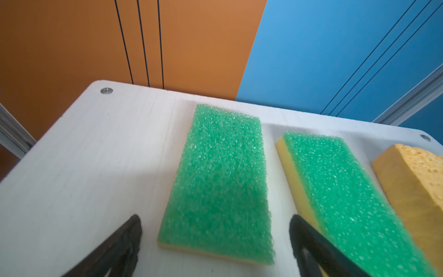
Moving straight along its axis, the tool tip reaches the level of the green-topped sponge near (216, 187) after 2 centimeters.
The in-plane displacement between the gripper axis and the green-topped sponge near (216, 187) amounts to 0 centimeters right and 1 centimeter up.
